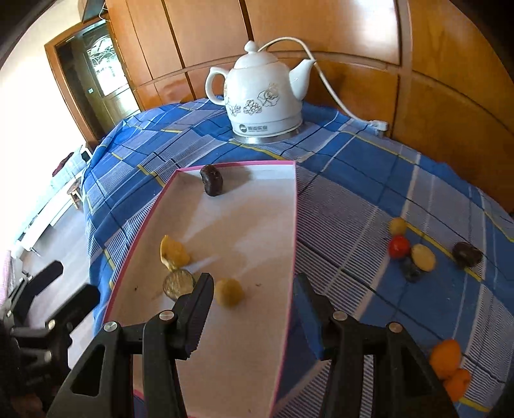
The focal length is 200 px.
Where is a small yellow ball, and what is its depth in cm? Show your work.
Position in the image: (229, 292)
Opposite edges: (229, 277), (229, 308)
Size in pixels = 308 - 277 = 31 px
True size ~ 2.8 cm
Depth = focal length * true size / size in pixels = 200 * 2.8 / 31 = 18.1 cm
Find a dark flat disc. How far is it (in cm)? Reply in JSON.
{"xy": [178, 284], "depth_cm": 17.4}
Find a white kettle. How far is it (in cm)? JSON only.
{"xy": [262, 96], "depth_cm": 27.8}
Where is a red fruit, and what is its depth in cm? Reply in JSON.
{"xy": [399, 246], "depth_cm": 16.6}
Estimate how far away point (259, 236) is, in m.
0.220
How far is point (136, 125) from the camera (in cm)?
65.2
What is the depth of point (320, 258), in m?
0.195
